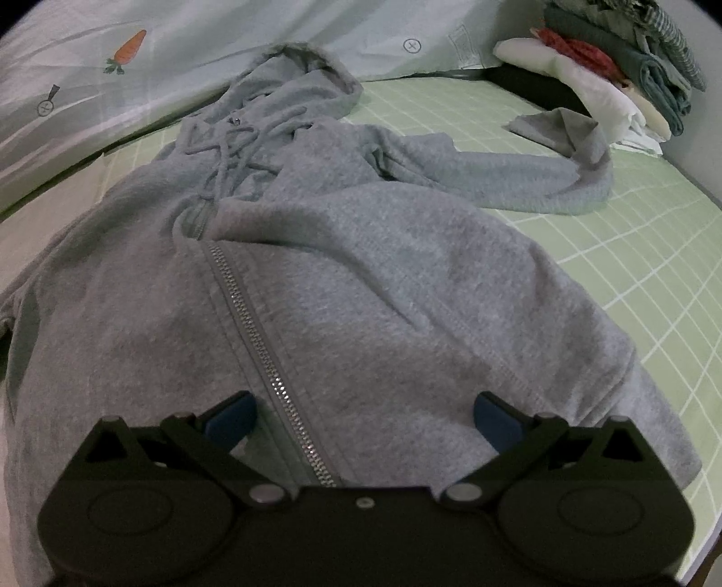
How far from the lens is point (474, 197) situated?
0.251m

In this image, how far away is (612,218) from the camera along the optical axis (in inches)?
10.02

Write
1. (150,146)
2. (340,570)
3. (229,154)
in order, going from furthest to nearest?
(150,146)
(229,154)
(340,570)

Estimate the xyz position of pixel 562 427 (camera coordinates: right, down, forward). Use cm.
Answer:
(5.1, 3.0, 7.6)

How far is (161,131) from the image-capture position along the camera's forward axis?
354 millimetres

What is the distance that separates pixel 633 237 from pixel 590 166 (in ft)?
0.375

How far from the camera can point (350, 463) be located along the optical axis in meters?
0.123

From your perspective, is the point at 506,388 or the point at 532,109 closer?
the point at 506,388

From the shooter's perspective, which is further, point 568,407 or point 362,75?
point 362,75

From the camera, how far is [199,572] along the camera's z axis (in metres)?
0.033

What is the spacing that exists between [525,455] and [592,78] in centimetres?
54.9

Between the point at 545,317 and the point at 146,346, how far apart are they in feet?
0.651

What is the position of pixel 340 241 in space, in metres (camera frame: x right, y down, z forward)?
(-0.015, -0.036, 0.165)

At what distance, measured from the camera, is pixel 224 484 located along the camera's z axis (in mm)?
55

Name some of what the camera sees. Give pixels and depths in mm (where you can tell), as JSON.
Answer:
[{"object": "zipper", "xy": [253, 325]}, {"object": "green grid mat", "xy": [632, 253], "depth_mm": 225}, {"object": "grey zip hoodie", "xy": [361, 280], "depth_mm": 171}]

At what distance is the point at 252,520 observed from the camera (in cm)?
4.7

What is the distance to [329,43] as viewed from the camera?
389 millimetres

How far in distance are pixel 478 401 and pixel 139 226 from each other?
0.831 ft
